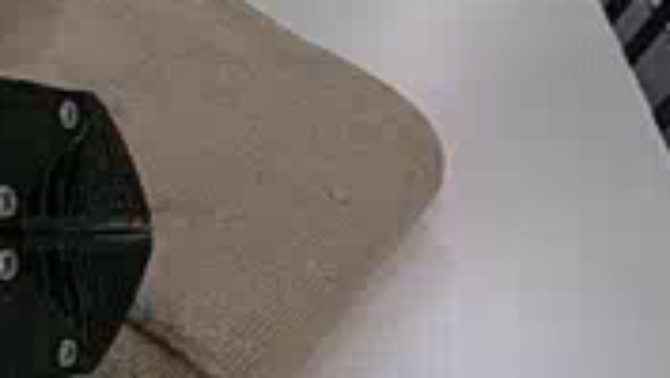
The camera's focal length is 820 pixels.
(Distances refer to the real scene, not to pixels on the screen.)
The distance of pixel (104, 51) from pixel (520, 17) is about 14.2 in.
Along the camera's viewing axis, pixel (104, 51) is 13.5 in out.
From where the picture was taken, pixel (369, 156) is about 14.2 in away.
